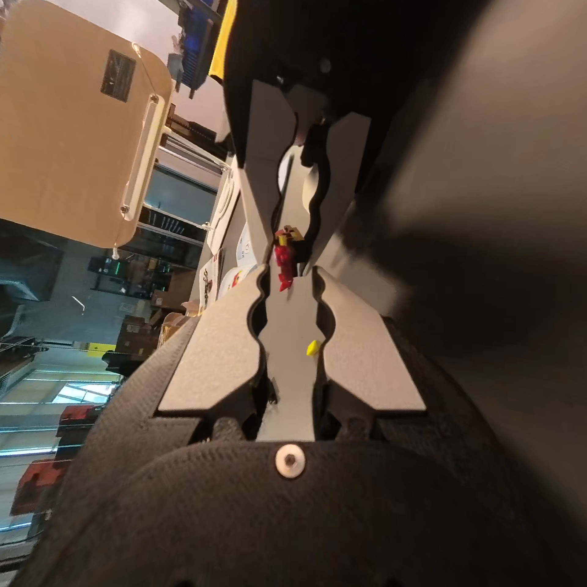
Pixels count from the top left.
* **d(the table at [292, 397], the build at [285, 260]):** 10.6 cm
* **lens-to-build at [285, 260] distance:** 14.3 cm
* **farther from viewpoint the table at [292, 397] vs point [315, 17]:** the table at [292, 397]
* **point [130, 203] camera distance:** 42.5 cm
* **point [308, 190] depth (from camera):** 19.1 cm
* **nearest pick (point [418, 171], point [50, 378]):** point [418, 171]
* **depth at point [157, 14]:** 342.3 cm
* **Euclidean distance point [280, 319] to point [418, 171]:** 15.2 cm
